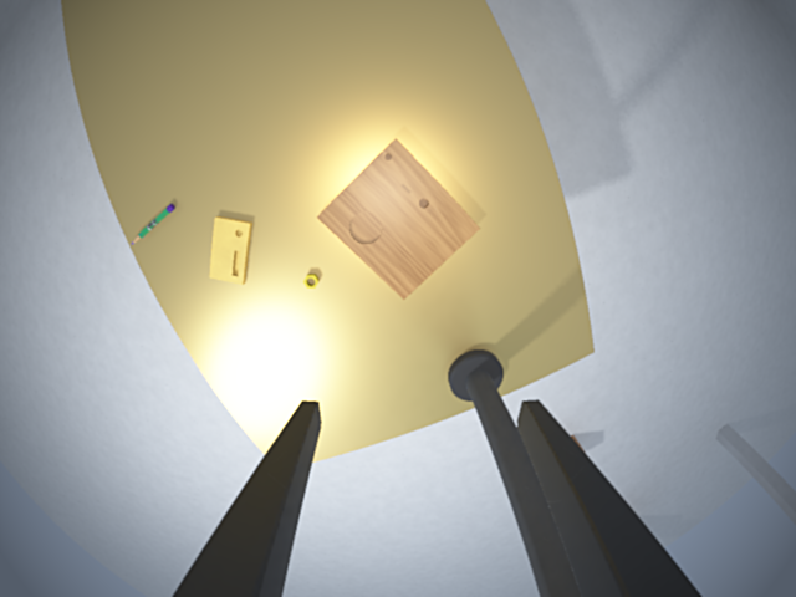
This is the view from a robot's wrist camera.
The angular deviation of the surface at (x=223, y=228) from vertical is 90°.
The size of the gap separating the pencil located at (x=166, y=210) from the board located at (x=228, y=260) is 7.3 centimeters.
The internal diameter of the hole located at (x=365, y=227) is 4.2 centimeters.
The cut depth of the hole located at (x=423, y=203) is 1.0 centimeters.
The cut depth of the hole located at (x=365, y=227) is 0.5 centimeters.
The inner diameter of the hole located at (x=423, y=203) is 1.3 centimeters.
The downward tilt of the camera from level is 70°.
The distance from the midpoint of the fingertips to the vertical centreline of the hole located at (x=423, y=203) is 6.2 centimeters.
